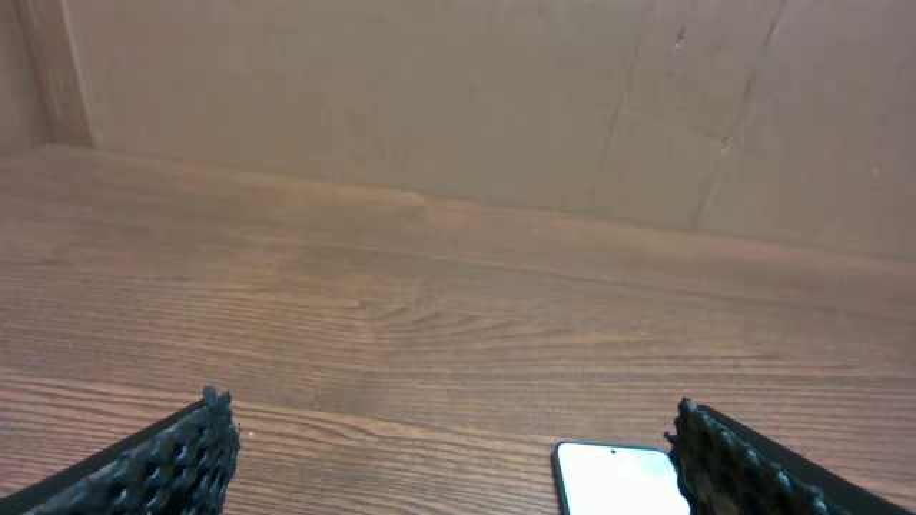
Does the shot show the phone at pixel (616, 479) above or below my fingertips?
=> In the shot, the phone at pixel (616, 479) is below the fingertips.
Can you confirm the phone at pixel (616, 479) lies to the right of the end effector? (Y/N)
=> Y
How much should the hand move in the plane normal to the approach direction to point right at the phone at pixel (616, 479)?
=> It's 0.094 meters right and 0.167 meters down.
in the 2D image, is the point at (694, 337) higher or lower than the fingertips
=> In the 2D image, the point at (694, 337) appears higher than the fingertips.
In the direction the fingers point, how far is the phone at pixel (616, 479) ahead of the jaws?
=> 0.118 meters more.
